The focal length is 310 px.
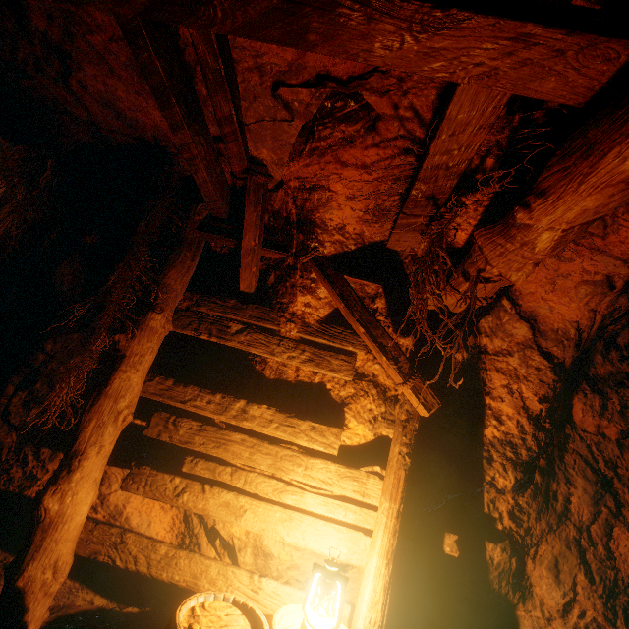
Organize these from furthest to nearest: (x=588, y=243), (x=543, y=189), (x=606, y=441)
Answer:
(x=606, y=441)
(x=588, y=243)
(x=543, y=189)

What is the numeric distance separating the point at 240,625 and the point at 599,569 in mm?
3424

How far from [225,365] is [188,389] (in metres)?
0.49

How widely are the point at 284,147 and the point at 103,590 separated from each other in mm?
4579

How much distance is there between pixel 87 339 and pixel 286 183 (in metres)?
2.85

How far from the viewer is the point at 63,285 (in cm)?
360

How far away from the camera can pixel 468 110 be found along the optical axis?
5.65 ft

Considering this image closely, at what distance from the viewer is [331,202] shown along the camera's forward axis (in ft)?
9.07

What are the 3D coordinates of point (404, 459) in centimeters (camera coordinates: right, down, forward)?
(77, 124, 270)

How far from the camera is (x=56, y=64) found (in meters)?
2.47

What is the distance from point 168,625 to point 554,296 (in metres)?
3.87

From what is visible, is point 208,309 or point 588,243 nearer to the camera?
point 588,243

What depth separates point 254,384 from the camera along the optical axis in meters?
3.29

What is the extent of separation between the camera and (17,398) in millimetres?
3434

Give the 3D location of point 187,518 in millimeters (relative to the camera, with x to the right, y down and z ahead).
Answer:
(-1337, 2143, 3305)

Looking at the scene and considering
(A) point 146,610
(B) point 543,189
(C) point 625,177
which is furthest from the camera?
(A) point 146,610

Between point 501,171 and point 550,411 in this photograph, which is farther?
point 550,411

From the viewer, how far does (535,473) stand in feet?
10.1

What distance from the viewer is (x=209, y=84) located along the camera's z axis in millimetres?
2119

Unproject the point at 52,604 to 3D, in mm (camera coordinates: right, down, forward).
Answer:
(-2524, 2799, 3031)

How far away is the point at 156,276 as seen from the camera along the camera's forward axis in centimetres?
315

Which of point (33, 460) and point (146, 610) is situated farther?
point (33, 460)

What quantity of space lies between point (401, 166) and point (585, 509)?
3788 mm
